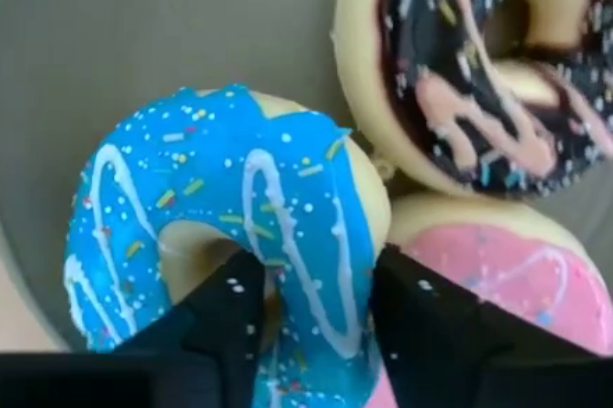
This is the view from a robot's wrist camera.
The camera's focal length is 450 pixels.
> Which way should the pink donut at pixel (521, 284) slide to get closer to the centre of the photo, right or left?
left
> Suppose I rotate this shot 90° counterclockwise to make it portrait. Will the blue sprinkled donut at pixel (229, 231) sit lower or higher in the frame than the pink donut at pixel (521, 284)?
lower
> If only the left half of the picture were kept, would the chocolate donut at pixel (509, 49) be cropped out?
yes
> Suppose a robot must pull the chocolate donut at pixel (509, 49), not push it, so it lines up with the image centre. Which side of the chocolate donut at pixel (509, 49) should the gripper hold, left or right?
left
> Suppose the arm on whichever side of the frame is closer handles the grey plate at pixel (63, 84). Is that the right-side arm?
no
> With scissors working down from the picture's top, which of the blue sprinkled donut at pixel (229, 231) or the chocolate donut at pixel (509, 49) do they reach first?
the chocolate donut
